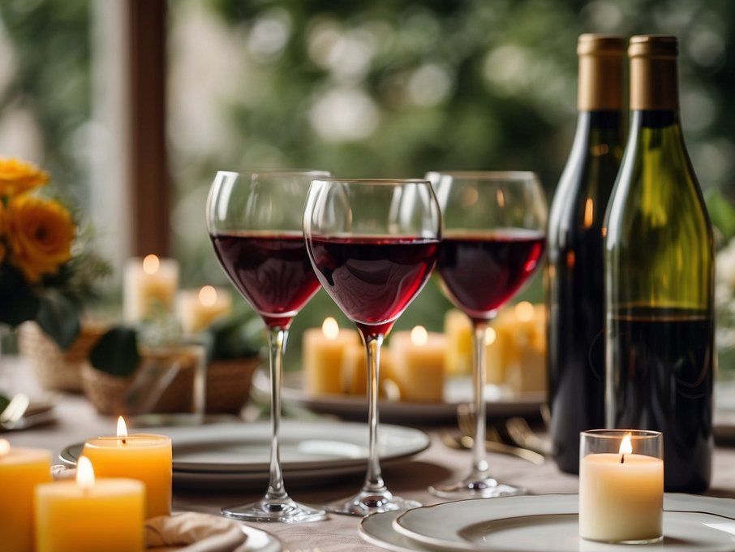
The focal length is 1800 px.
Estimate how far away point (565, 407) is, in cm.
135.3
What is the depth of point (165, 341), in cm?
171.3
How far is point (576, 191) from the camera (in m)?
1.361
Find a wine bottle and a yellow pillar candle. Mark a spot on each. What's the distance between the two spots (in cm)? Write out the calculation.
Wine bottle: at (660, 276), depth ~ 128.1 cm
Yellow pillar candle: at (92, 523), depth ~ 90.4 cm
Difference across the image ~ 34.9 cm
Depth difference = 128.1 - 90.4 = 37.7 cm
Distance = sqrt(difference across the image**2 + depth difference**2) = sqrt(34.9**2 + 37.7**2) = 51.4 cm
